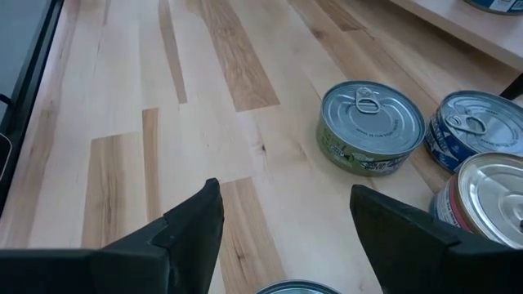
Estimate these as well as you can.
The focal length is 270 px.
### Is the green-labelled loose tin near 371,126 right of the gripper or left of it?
right

